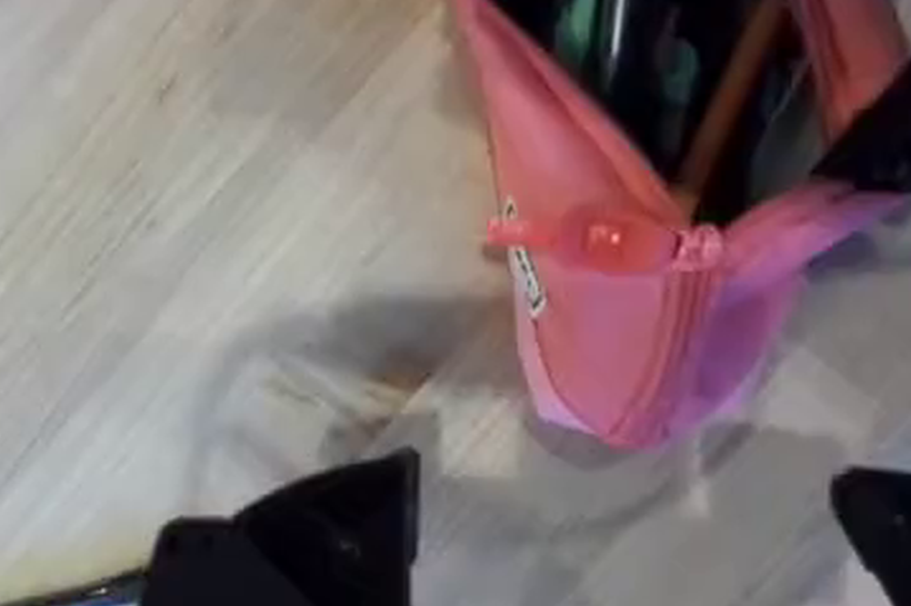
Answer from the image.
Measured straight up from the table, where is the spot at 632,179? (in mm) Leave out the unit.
86
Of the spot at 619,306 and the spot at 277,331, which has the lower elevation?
spot at 277,331
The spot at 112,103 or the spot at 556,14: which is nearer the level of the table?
spot at 112,103
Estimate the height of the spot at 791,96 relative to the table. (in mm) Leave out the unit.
35
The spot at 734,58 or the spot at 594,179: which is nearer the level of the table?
spot at 734,58
